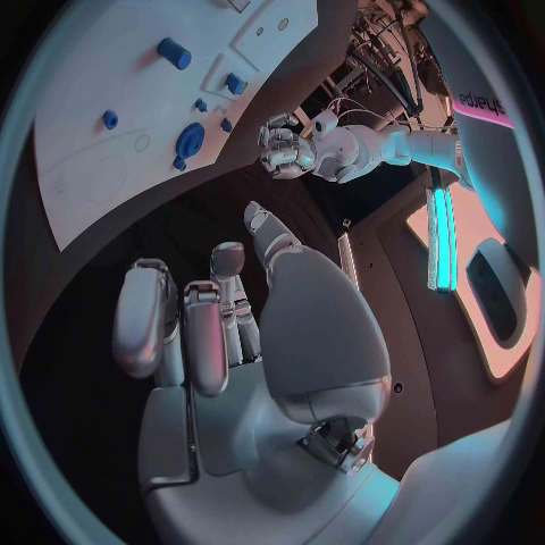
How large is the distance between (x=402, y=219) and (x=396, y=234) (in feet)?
1.021

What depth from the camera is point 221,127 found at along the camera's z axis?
0.266 m

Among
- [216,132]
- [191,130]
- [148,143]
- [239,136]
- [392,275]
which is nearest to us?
[148,143]

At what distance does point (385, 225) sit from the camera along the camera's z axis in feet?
6.804

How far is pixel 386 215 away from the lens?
85.29 inches

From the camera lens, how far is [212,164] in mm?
397

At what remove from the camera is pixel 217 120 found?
244 millimetres

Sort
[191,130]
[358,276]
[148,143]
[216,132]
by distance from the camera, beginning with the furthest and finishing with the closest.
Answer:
[358,276]
[216,132]
[191,130]
[148,143]

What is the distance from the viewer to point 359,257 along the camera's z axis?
84.60 inches

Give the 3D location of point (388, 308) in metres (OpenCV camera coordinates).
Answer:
(1.355, 0.322, 1.391)

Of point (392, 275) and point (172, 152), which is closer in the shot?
point (172, 152)

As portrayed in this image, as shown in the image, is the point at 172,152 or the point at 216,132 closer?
the point at 172,152

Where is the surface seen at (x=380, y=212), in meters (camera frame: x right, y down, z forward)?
(2.086, -0.884, 2.306)

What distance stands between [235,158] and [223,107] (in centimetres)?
30.2

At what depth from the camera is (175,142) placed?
197 millimetres

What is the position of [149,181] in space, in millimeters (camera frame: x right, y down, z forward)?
(-210, -130, 204)

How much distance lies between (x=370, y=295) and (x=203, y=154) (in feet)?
6.652

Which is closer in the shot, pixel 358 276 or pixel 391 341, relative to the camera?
pixel 391 341

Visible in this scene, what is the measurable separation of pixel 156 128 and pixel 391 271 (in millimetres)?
2263

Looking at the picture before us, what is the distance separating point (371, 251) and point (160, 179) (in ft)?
8.322

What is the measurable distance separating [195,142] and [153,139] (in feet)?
0.272

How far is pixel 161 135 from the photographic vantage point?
15.9 cm

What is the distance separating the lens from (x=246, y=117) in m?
0.329
